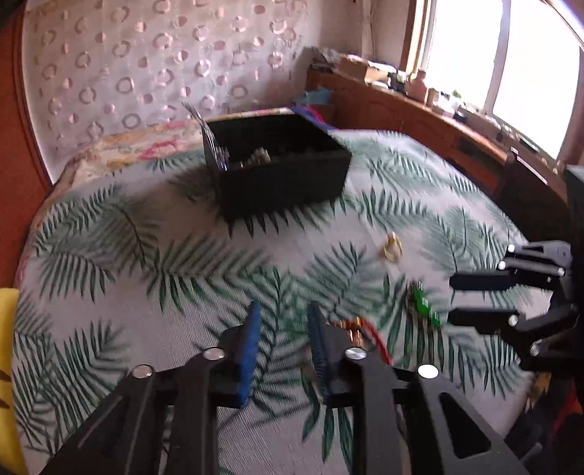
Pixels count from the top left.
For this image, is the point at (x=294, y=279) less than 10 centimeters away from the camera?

No

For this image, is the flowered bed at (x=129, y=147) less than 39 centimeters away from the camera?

No

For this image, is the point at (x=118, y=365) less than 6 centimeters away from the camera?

No

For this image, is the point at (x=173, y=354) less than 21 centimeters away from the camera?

Yes

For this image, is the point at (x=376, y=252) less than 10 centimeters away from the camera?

No

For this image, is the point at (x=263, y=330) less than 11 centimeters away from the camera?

No

